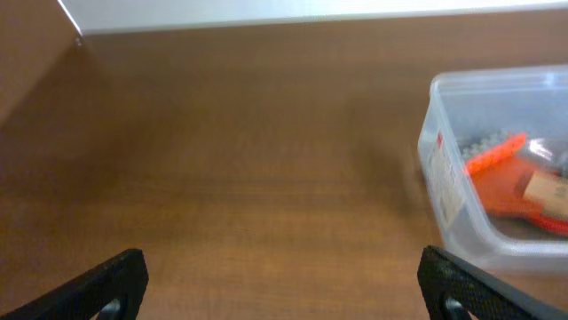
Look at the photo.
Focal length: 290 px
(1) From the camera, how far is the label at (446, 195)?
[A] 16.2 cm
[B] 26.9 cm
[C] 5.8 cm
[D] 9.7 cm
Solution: [B] 26.9 cm
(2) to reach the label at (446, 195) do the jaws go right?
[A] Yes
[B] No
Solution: [A] Yes
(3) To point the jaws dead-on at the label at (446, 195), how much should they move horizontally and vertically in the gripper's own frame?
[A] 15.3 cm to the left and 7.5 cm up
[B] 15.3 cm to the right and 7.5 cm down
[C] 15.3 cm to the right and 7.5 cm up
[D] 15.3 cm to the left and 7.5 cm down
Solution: [B] 15.3 cm to the right and 7.5 cm down
